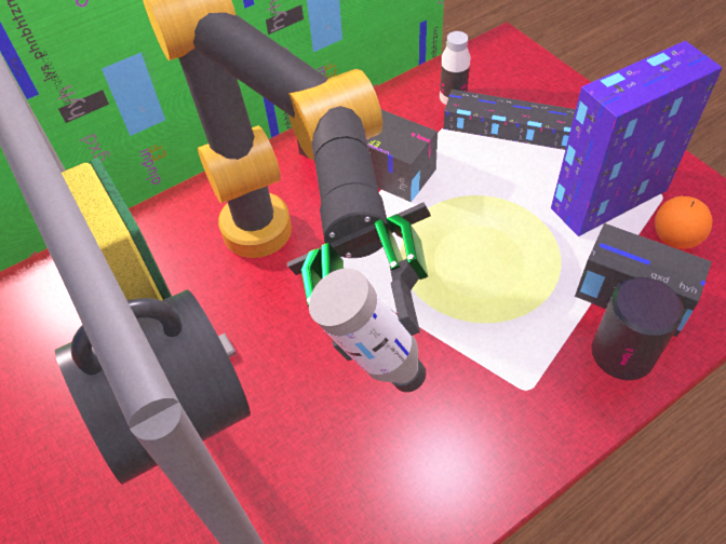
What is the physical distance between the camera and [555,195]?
0.936m

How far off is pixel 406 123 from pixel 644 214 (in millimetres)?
346

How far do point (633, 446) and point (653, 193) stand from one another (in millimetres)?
696

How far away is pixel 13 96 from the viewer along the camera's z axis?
0.414 meters

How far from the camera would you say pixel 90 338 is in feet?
1.048

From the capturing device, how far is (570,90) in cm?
110.2

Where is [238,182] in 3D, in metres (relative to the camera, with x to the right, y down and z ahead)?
(-0.146, -0.104, 0.830)

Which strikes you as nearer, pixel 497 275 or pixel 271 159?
pixel 271 159

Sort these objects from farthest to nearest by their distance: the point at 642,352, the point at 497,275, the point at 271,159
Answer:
the point at 497,275
the point at 271,159
the point at 642,352

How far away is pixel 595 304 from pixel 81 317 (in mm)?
684

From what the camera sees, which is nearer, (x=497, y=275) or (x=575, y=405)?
(x=575, y=405)

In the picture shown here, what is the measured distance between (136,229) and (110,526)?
0.478 m

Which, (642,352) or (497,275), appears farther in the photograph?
(497,275)

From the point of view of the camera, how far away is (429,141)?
3.091 feet

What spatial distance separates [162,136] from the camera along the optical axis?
118.4cm

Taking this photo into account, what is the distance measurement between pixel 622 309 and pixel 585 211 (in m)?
0.194

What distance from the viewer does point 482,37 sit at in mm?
1189

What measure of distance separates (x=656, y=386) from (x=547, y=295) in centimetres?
16.3

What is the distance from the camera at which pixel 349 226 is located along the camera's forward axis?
60.3cm

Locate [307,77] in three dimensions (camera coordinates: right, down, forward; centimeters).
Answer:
(-5.5, -19.5, 70.7)

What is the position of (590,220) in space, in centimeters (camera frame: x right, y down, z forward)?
(29.7, -6.7, 91.4)

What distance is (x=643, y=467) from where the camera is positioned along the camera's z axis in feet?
4.645

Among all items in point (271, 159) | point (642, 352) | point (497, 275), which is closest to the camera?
point (642, 352)
